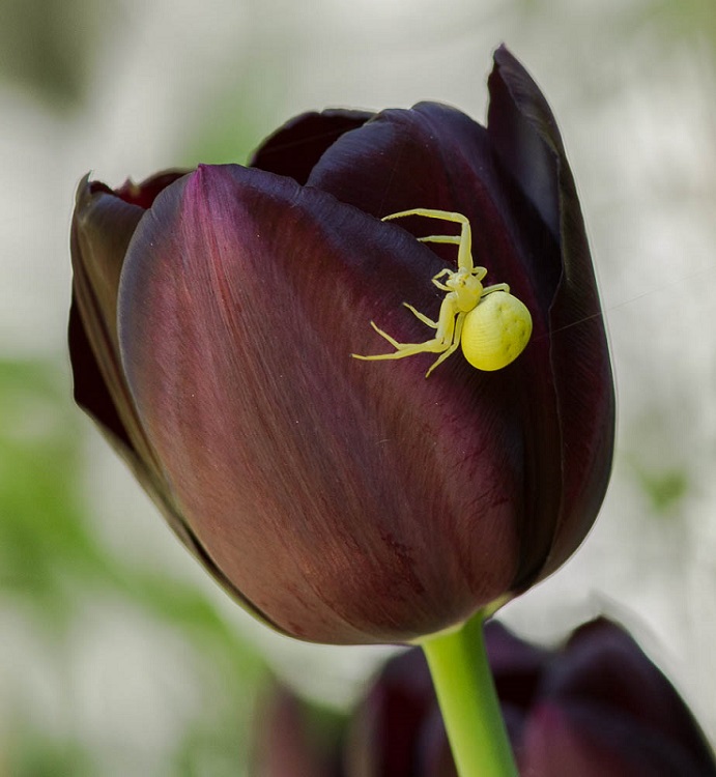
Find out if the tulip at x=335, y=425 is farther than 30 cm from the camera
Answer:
no
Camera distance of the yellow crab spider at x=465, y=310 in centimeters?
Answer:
15.9
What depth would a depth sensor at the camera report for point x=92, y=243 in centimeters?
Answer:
16.7
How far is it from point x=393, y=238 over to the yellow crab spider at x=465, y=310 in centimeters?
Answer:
1.0
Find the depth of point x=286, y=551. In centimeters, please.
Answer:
16.0
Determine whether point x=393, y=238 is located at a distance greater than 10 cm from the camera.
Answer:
yes
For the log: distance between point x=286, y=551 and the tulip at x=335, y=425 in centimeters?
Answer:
1.4
